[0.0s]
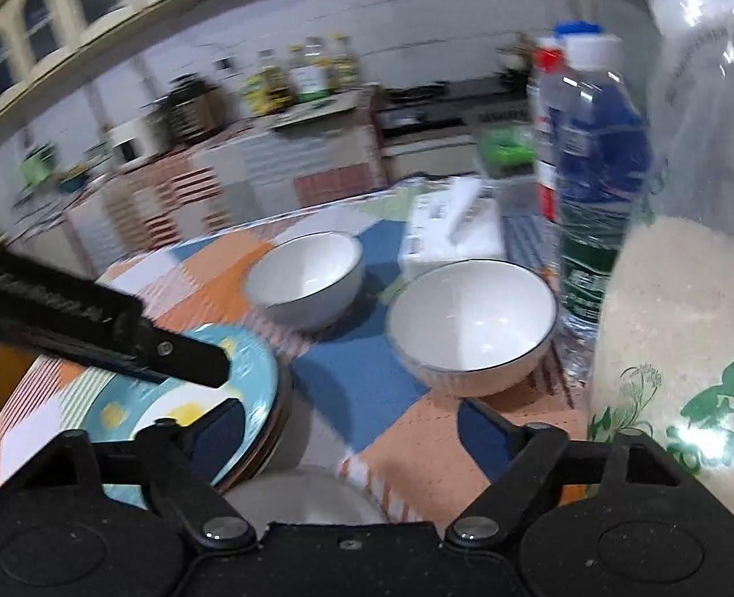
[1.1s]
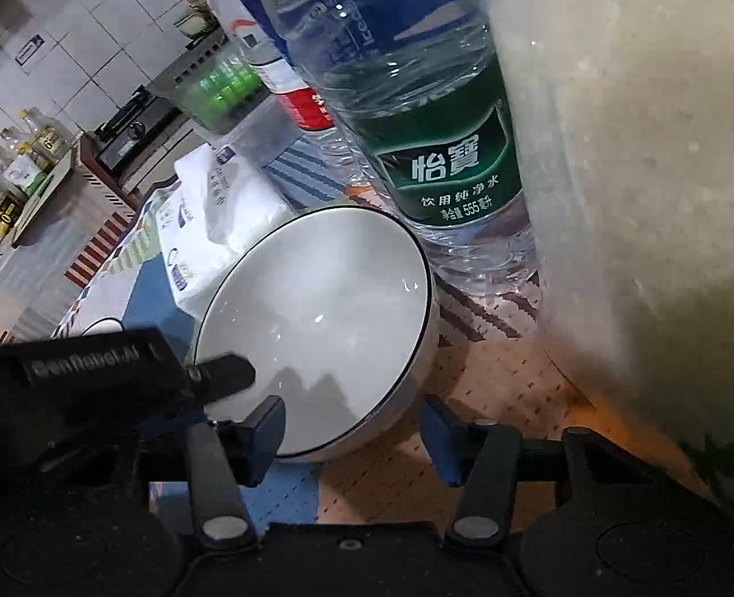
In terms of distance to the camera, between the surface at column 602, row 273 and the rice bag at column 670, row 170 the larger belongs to the surface at column 602, row 273.
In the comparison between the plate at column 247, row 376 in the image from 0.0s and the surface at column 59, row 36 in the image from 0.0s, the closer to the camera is the plate at column 247, row 376 in the image from 0.0s.
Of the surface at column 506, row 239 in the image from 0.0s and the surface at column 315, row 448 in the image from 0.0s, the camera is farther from the surface at column 506, row 239 in the image from 0.0s.
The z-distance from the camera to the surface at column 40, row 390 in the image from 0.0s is 45.1cm.
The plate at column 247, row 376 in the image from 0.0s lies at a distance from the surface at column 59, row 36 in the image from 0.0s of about 180.2cm.
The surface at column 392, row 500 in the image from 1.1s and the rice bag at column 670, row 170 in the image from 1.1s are 16.6cm apart.
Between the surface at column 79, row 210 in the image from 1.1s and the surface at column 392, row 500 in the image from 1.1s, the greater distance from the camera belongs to the surface at column 79, row 210 in the image from 1.1s.
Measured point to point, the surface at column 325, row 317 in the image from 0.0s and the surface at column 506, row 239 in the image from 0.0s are 22.0cm apart.
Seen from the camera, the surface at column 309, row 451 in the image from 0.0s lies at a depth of 29.4cm.
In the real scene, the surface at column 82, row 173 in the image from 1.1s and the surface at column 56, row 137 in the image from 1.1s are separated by 42.1cm, point to point.
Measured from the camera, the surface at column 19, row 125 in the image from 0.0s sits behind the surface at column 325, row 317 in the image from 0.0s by 120.1cm.
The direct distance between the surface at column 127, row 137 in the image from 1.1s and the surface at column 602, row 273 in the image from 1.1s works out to 126.7cm.
